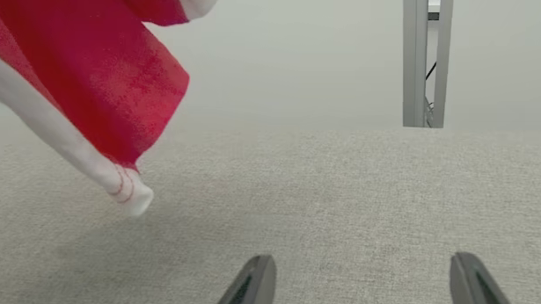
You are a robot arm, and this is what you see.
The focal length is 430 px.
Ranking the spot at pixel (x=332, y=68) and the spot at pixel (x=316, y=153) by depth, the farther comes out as the spot at pixel (x=332, y=68).
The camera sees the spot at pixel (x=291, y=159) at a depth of 348 mm.
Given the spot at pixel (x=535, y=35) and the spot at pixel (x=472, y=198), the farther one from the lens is the spot at pixel (x=535, y=35).
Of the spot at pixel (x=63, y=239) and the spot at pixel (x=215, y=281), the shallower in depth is the spot at pixel (x=215, y=281).
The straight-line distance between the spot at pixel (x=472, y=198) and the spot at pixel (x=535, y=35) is 414 mm.
